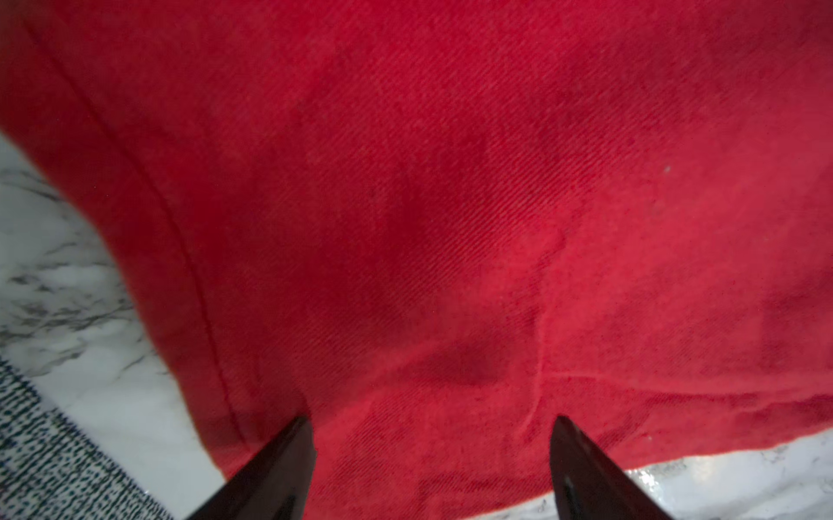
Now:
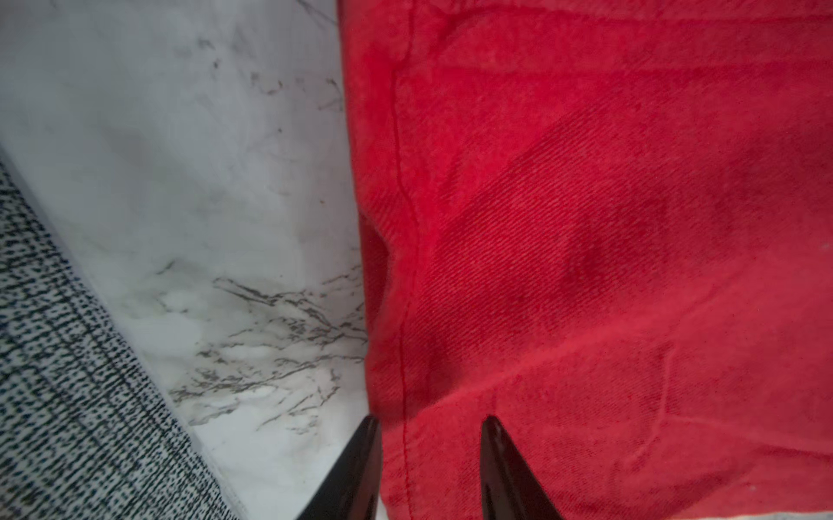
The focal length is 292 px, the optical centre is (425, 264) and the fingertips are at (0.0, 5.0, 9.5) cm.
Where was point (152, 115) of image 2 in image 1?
out of view
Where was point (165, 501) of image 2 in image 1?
[57, 482]
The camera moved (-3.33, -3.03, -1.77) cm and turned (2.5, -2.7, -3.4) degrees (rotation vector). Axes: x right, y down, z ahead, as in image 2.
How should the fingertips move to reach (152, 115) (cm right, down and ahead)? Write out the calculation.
In image 1: out of view, so can't triangulate
Depth ~ 8.3 cm
Right of the camera ~ -7.8 cm
Down from the camera ~ -4.0 cm
From the fingertips = (right, down, depth) - fingertips = (-7.8, -4.0, 8.3) - (0.0, 5.0, 9.5) = (-7.8, -9.0, -1.2) cm
If I closed now, would that point be between the fingertips? no
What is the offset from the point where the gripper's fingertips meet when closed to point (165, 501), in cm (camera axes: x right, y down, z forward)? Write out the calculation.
In image 1: (57, 482)
Lens distortion: small
With the camera's turn undone = (57, 482) rotated by (-2.5, 2.7, 3.4) degrees = (68, 468)
Parallax in x = 68 - 165 = -97 px
Pixels from centre = 68 - 425 = -357 px
Depth = (focal length * move right - pixels from centre * move ahead) / parallax = (292 * (-3.33) - (-357) * (-1.77)) / (-97) = (-972.36 - 631.89) / (-97) = -1604.25 / (-97) = 16.5 cm
Right of the camera ~ -14.8 cm
Down from the camera ~ 12.6 cm
From the fingertips = (right, down, depth) - fingertips = (-14.8, 12.6, 16.5) - (0.0, 5.0, 9.5) = (-14.8, 7.6, 7.0) cm
If I closed now, would that point be between the fingertips? no
